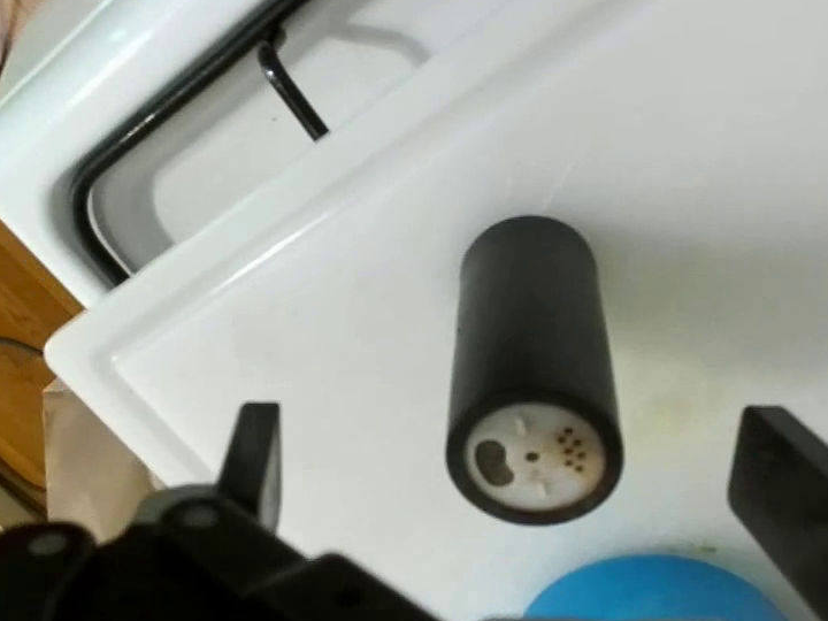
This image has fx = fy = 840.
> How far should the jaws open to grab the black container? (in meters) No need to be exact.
0.04 m
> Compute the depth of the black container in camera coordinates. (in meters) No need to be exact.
0.18 m
